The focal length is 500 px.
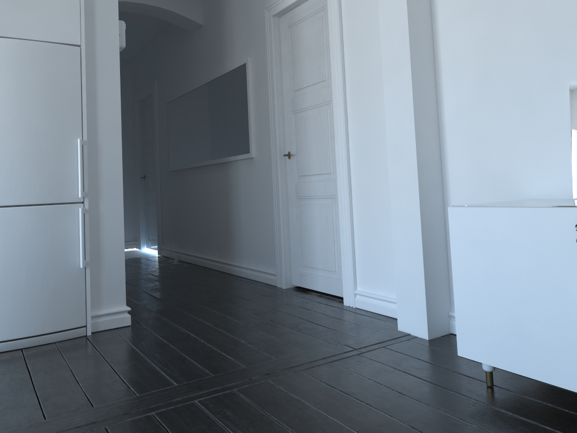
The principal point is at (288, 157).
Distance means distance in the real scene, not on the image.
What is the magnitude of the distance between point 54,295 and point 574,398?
8.83 ft

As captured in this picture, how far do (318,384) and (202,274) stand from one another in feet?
10.3

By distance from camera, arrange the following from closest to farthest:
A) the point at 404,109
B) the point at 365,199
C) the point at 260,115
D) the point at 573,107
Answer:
1. the point at 573,107
2. the point at 404,109
3. the point at 365,199
4. the point at 260,115

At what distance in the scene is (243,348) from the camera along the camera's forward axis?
8.73 feet

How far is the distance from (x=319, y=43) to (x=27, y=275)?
8.42ft

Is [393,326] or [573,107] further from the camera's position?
[393,326]

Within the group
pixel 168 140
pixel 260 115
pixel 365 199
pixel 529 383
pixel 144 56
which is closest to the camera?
pixel 529 383

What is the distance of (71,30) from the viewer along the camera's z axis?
3134 millimetres

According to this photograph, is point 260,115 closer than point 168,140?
Yes

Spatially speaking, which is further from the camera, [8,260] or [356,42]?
[356,42]

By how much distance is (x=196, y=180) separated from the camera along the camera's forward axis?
5877 mm

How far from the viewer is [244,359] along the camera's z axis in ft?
8.14

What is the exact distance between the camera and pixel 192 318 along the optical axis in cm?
336

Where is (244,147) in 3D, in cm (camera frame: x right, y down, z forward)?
(-43, -9, 480)

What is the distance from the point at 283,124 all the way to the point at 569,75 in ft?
8.11

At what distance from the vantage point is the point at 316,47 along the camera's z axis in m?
3.91

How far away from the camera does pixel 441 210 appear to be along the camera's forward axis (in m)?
2.78

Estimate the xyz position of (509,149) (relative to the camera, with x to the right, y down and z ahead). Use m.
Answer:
(1.09, -0.04, 2.46)

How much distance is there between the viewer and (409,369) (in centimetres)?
225

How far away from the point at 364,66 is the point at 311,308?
171 cm

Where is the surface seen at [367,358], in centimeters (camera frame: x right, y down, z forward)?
(38, 98, 242)

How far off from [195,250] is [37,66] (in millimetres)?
3377

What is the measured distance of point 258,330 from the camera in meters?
2.98
